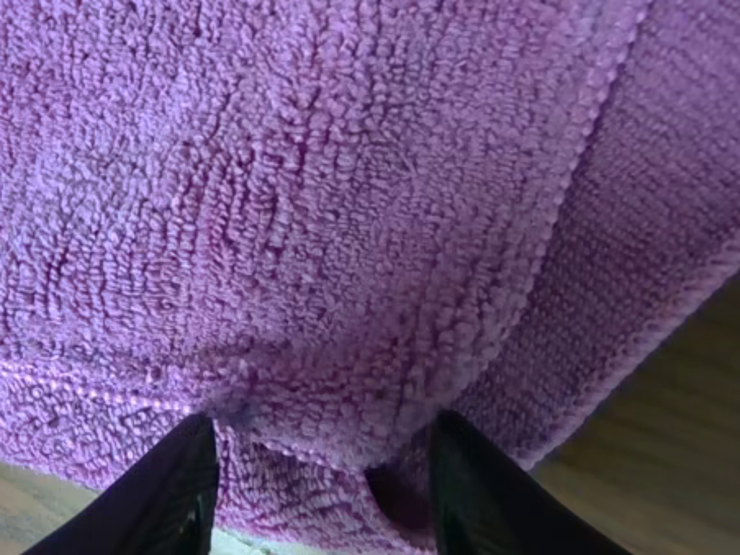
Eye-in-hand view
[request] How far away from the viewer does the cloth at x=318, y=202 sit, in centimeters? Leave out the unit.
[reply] 9.4
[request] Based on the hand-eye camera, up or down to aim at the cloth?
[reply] up
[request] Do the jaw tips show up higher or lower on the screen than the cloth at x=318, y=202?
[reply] lower
